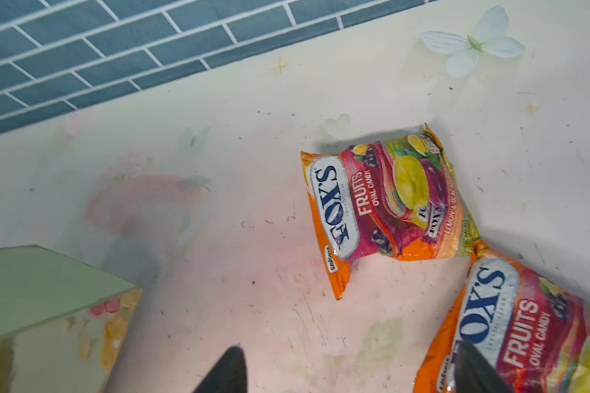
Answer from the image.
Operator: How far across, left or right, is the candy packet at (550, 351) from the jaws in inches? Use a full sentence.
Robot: Taken left-right from the claw, the candy packet at (550, 351) is located 5.0 inches to the right.
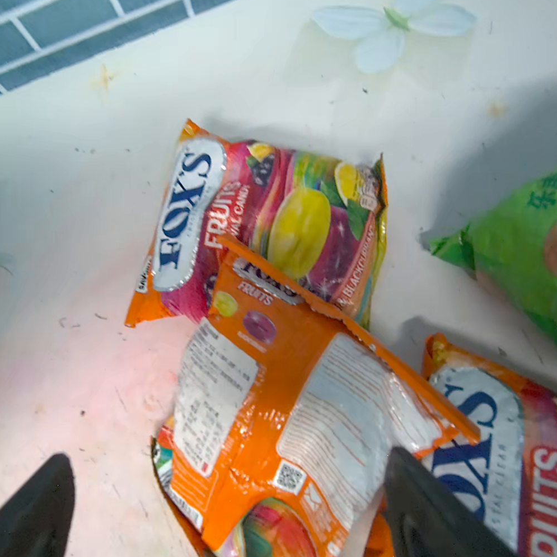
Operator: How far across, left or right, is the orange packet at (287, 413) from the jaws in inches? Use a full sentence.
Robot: Taken left-right from the claw, the orange packet at (287, 413) is located 1.2 inches to the right.
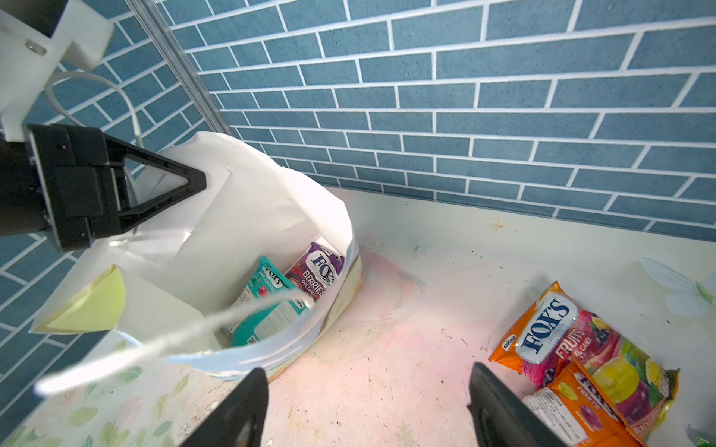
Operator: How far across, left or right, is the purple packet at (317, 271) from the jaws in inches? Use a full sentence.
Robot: Taken left-right from the claw, the purple packet at (317, 271) is located 2.5 inches to the left.
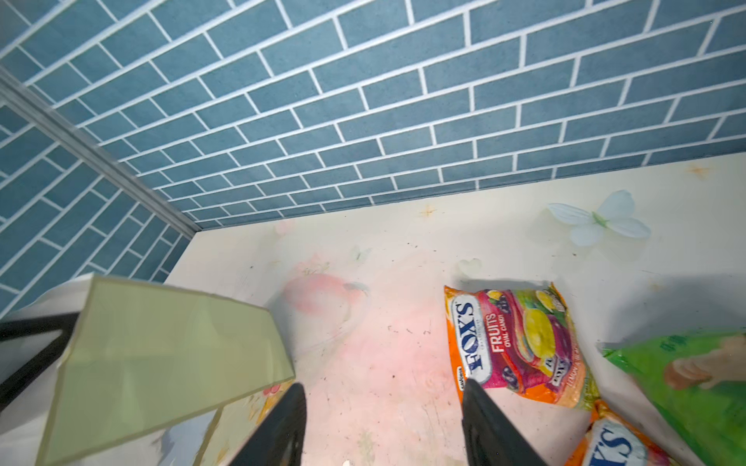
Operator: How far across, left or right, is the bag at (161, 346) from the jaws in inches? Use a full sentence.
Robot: Taken left-right from the claw, the bag at (161, 346) is located 7.3 inches to the left.
